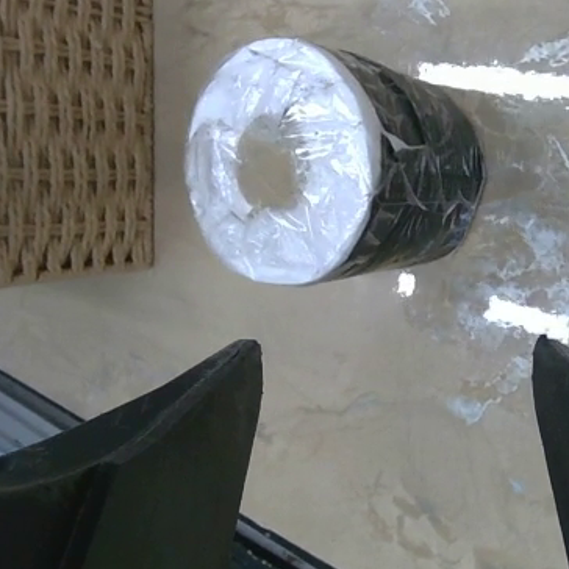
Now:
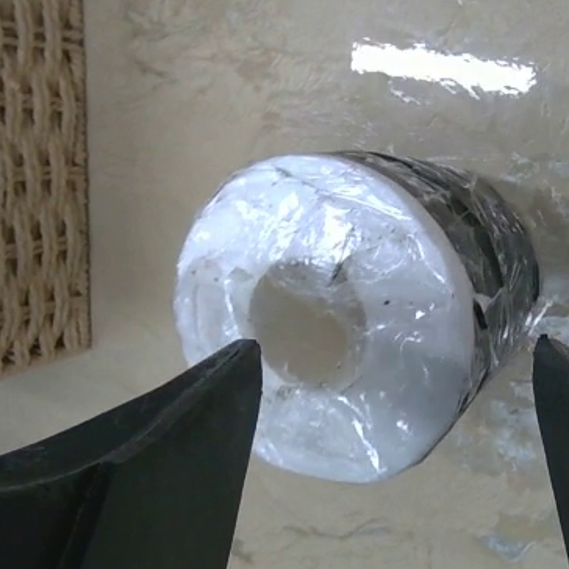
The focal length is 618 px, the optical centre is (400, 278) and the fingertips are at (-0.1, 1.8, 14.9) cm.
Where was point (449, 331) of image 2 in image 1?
[358, 153]
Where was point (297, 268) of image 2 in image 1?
[261, 118]
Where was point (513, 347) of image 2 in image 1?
[462, 227]
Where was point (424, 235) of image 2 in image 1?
[342, 82]
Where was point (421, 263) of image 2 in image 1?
[339, 103]
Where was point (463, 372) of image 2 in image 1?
[369, 185]
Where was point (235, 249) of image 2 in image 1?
[223, 112]
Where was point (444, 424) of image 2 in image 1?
[359, 230]
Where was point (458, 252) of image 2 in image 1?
[371, 99]
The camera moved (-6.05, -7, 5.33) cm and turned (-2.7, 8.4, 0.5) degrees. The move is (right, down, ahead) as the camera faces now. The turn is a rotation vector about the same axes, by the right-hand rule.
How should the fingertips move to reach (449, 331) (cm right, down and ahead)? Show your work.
Match in image 1: (358, 153)
Lens distortion: small
With the camera's turn undone = (358, 153) rotated by (2.7, -8.4, -0.5) degrees = (263, 120)
Parallax in y = 120 − 331 = -211 px
Pixels from centre = 120 − 278 = -158 px
Depth = (focal length × move down − pixels from centre × move ahead) ÷ parallax = (618 × (-7) − (-158) × 5.33) ÷ (-211) = (-4326 − (-842.14)) ÷ (-211) = -3483.86 ÷ (-211) = 16.5 cm
Right of the camera = (x − centre x) × depth ÷ focal length = (449 − 400) × 16.5 ÷ 618 = 1.3 cm
Down from the camera = (y − centre y) × depth ÷ focal length = (331 − 278) × 16.5 ÷ 618 = 1.4 cm
From the fingertips = (right, down, depth) − fingertips = (1.3, 1.4, 16.5) − (-0.1, 1.8, 14.9) = (1.4, -0.4, 1.6) cm
Between the fingers? maybe
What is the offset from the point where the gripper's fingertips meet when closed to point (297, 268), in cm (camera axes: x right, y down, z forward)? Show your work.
Match in image 1: (261, 118)
Lens distortion: small
With the camera's turn undone = (261, 118) rotated by (2.7, -8.4, -0.5) degrees = (157, 80)
Parallax in y = 80 − 268 = -188 px
Pixels from centre = 80 − 278 = -198 px
Depth = (focal length × move down − pixels from centre × move ahead) ÷ parallax = (618 × (-7) − (-198) × 5.33) ÷ (-188) = (-4326 − (-1055.34)) ÷ (-188) = -3270.66 ÷ (-188) = 17.4 cm
Right of the camera = (x − centre x) × depth ÷ focal length = (297 − 400) × 17.4 ÷ 618 = -2.9 cm
Down from the camera = (y − centre y) × depth ÷ focal length = (268 − 278) × 17.4 ÷ 618 = -0.3 cm
From the fingertips = (right, down, depth) − fingertips = (-2.9, -0.3, 17.4) − (-0.1, 1.8, 14.9) = (-2.8, -2.1, 2.5) cm
Between the fingers? no
